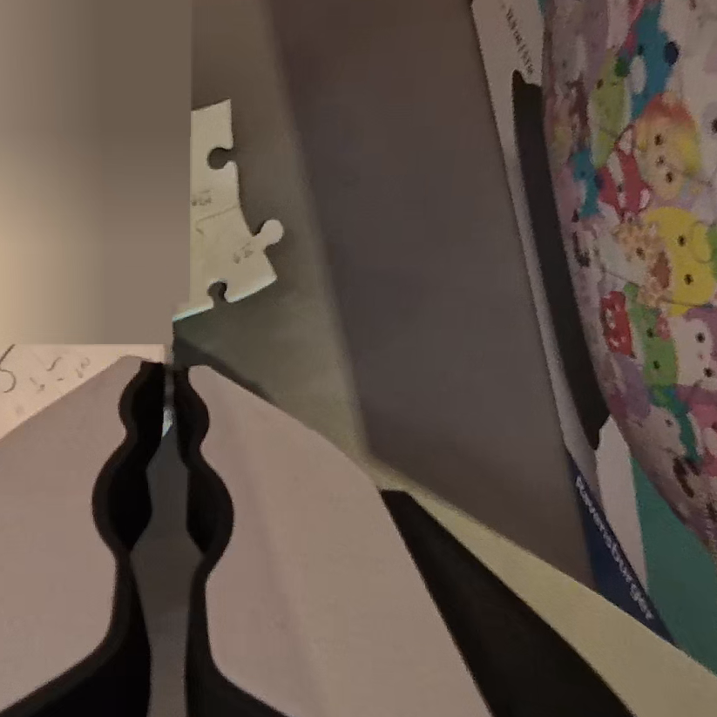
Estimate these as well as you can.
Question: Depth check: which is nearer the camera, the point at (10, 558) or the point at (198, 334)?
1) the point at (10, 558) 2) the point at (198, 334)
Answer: 1)

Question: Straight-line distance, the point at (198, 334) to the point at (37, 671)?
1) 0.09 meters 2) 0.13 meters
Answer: 2)

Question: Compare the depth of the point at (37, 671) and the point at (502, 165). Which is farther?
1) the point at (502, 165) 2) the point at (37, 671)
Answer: 1)

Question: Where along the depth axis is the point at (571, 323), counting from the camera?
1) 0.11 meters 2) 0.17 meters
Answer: 2)

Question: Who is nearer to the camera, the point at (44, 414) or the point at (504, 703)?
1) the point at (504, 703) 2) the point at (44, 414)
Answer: 1)

